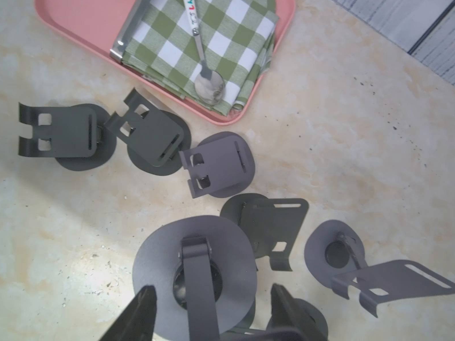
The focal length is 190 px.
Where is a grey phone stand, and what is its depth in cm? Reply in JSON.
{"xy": [196, 265], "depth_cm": 11.1}
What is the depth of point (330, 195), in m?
0.274
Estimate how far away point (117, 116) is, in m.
0.242
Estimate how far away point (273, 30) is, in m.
0.273
